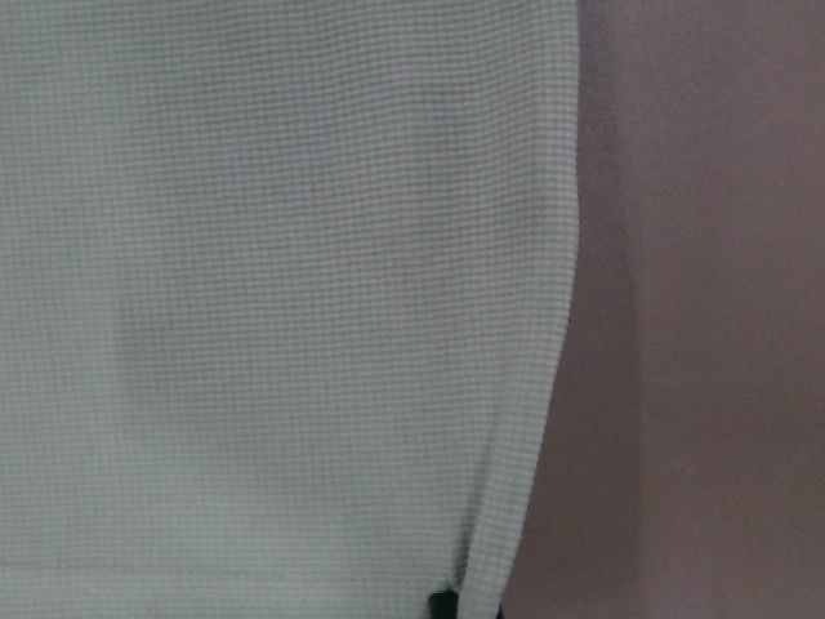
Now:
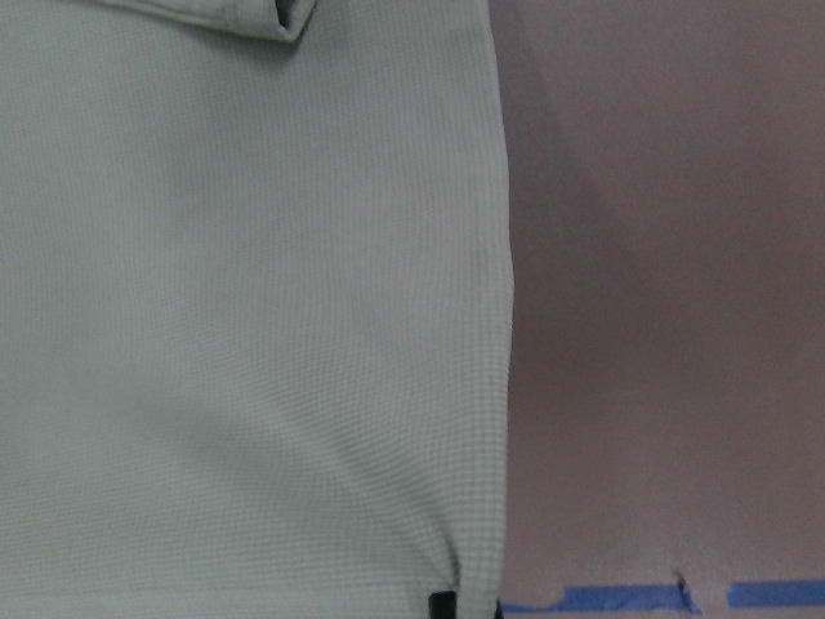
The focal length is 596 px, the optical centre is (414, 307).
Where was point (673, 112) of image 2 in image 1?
out of view
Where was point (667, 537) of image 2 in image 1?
[716, 591]
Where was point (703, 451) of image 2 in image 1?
[782, 475]
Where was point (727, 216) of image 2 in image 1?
out of view
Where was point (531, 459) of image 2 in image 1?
[539, 466]
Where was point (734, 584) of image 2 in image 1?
out of view
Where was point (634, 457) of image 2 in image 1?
[686, 475]
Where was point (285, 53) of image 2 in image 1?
out of view
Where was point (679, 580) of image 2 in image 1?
out of view
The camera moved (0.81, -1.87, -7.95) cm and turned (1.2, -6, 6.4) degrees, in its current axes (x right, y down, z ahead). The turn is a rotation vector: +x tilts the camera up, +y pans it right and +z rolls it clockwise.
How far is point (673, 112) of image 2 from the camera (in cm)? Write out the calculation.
Match in image 1: out of view, so can't triangulate
Estimated depth ≈ 21.8 cm
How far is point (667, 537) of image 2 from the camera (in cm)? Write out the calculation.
Match in image 1: (716, 591)
Lens distortion: small
With the camera's turn undone = (716, 591) rotated by (-1.2, 6, -6.4) degrees = (836, 584)
Disparity in x = 836 − 667 = 169 px
Pixels from centre = 836 − 414 = 422 px
Depth = (focal length × move right − pixels from centre × move ahead) ÷ disparity = (596 × 0.81 − 422 × (-7.95)) ÷ 169 = (482.76 − (-3354.9)) ÷ 169 = 3837.66 ÷ 169 = 22.7 cm
